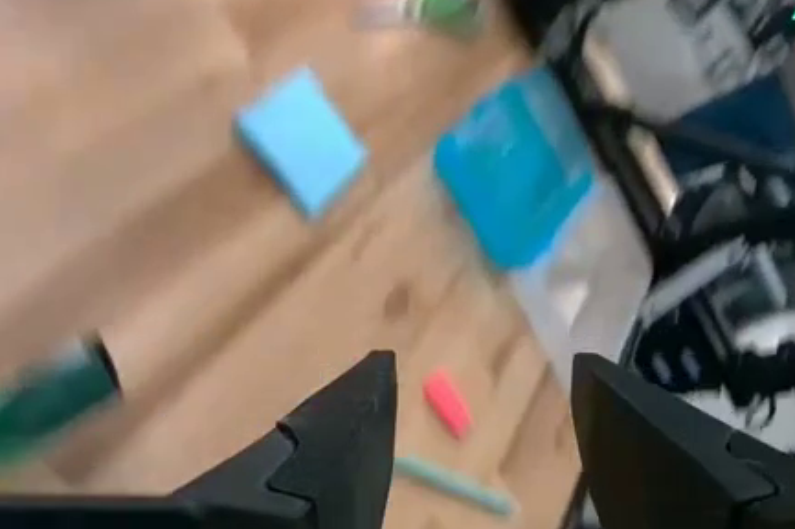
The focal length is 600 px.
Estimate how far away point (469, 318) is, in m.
0.500
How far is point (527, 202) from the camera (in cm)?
60.0
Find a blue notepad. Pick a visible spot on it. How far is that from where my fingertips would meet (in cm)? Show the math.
Where the fingertips would meet: pixel (496, 383), depth ≈ 11.0 cm
Blue notepad: pixel (296, 133), depth ≈ 40.0 cm
Ahead = object depth − fingertip depth = 40.0 − 11.0 = 29.0 cm
Right of the fingertips ≈ -10.8 cm
Down from the fingertips ≈ -11.8 cm
Distance = √(ahead² + right² + down²) = √(29.0² + (-10.8)² + (-11.8)²) = 33.1 cm
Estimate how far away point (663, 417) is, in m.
0.078
